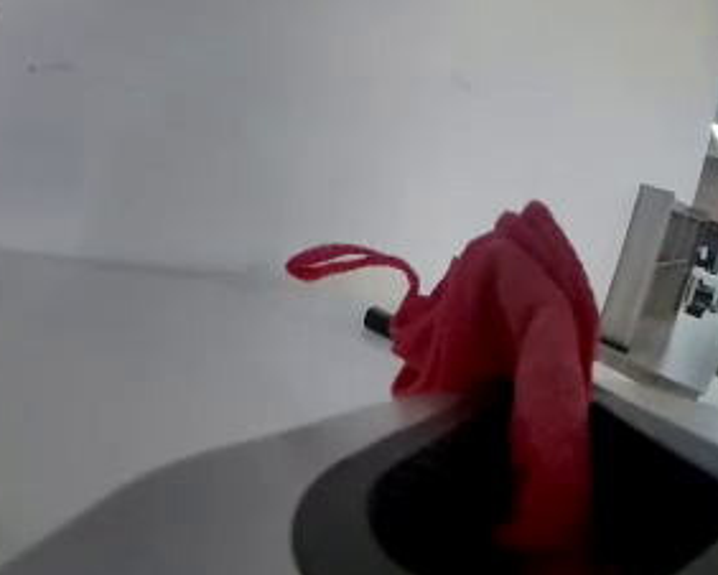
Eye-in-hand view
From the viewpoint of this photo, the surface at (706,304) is 3.035 m away.
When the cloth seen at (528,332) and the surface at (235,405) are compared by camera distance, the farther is the surface at (235,405).
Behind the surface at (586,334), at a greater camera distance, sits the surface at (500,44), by 0.433 m.
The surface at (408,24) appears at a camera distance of 0.448 m.
